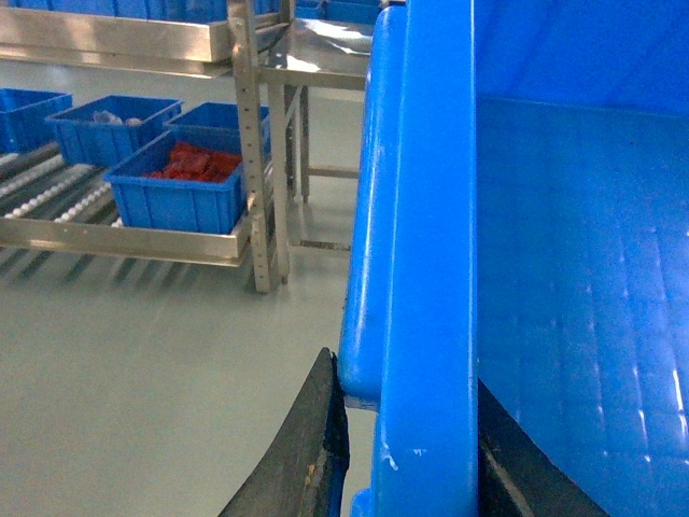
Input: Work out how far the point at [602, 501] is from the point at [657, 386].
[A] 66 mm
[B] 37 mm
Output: A
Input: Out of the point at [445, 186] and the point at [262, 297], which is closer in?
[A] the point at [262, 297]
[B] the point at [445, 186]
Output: B
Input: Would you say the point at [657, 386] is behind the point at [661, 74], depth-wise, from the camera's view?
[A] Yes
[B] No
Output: B
